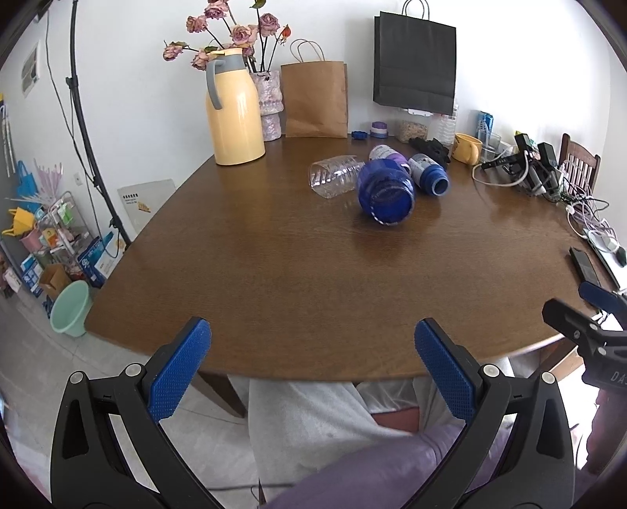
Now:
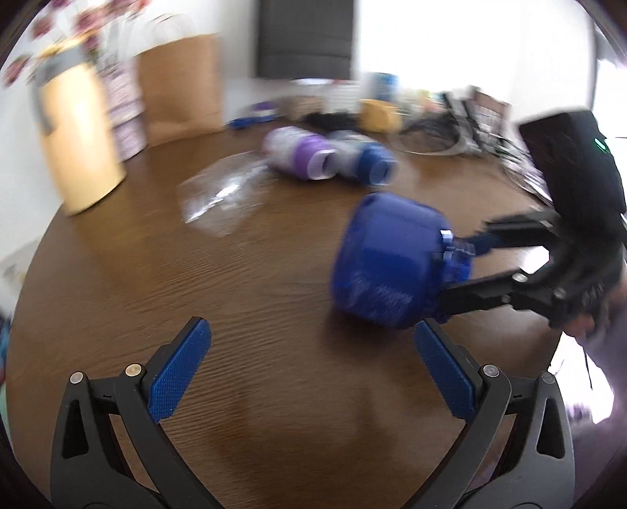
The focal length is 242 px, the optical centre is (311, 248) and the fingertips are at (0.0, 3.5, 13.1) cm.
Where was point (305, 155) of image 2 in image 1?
[389, 165]
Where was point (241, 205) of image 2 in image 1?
[343, 185]
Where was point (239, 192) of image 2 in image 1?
[342, 178]
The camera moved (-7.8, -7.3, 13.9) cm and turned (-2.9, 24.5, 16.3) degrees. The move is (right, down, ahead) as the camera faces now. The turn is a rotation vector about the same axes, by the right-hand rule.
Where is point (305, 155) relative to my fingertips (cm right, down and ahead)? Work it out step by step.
Match in image 1: (389, 165)
Lens distortion: too large to triangulate
Estimated depth ≈ 28.1 cm
Right of the camera ≈ -0.7 cm
Down from the camera ≈ -11.5 cm
Offset = (right, down, depth) - fingertips = (-0.7, -11.5, 28.1) - (0.0, 3.5, 13.1) = (-0.7, -15.0, 15.0) cm
Would the fingertips close on that exact spot? no
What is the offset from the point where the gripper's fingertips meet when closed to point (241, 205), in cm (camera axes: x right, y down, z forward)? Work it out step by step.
Match in image 1: (343, 185)
Lens distortion: too large to triangulate
Estimated depth ≈ 23.3 cm
Right of the camera ≈ -6.9 cm
Down from the camera ≈ -4.4 cm
Offset = (right, down, depth) - fingertips = (-6.9, -4.4, 23.3) - (0.0, 3.5, 13.1) = (-6.9, -7.9, 10.2) cm
Would the fingertips close on that exact spot? no
